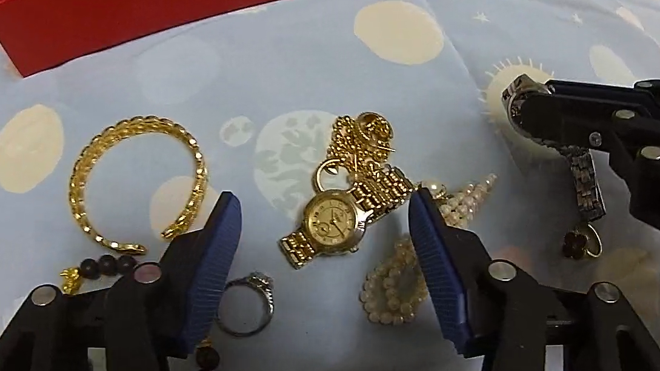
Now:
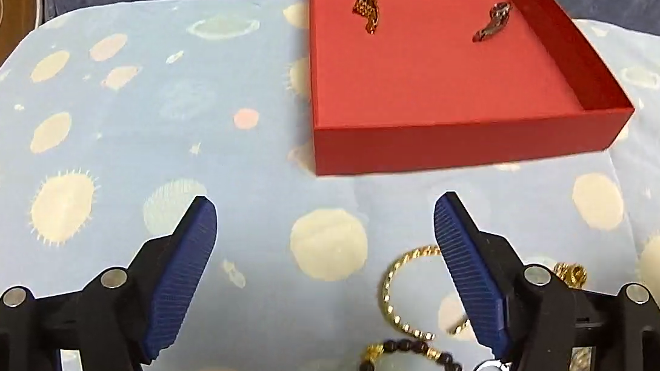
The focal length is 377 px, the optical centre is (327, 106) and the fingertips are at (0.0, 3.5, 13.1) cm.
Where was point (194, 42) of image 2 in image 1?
out of view
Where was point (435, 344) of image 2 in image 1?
[146, 257]
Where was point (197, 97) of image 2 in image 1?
out of view
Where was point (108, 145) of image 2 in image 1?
out of view
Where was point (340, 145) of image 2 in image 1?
[21, 23]
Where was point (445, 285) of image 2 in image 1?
[161, 169]
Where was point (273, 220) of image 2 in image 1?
out of view
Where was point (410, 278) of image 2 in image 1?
[112, 168]
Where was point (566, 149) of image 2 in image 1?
out of view
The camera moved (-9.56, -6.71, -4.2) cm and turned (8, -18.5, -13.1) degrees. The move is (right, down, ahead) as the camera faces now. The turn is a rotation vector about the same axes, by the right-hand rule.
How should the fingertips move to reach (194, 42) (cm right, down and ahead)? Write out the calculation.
In image 1: out of view, so can't triangulate
Depth by eye ≈ 34.6 cm
Right of the camera ≈ -12.9 cm
Down from the camera ≈ -6.3 cm
From the fingertips = (right, down, depth) - fingertips = (-12.9, -6.3, 34.6) - (0.0, 3.5, 13.1) = (-12.9, -9.8, 21.5) cm
Between the fingers? no
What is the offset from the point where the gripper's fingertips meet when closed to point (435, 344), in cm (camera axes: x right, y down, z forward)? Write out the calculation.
In image 1: (146, 257)
Lens distortion: too large to triangulate
Depth by eye ≈ 16.7 cm
Right of the camera ≈ 5.8 cm
Down from the camera ≈ 12.7 cm
From the fingertips = (right, down, depth) - fingertips = (5.8, 12.7, 16.7) - (0.0, 3.5, 13.1) = (5.8, 9.2, 3.6) cm
Between the fingers? no
